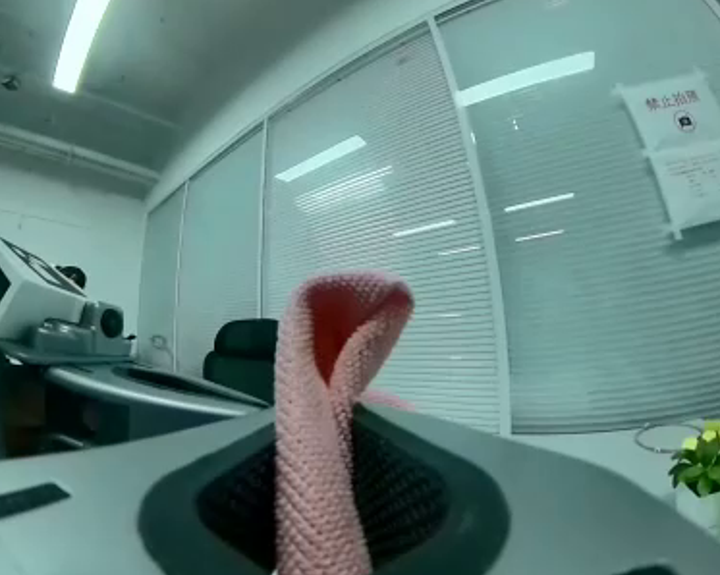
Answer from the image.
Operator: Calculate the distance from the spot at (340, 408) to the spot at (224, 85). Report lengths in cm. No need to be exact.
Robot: 260 cm
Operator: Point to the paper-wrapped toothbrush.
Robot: not in frame
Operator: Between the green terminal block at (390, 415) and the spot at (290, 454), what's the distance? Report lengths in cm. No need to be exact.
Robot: not visible
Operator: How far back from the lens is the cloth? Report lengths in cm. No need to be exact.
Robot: 8 cm
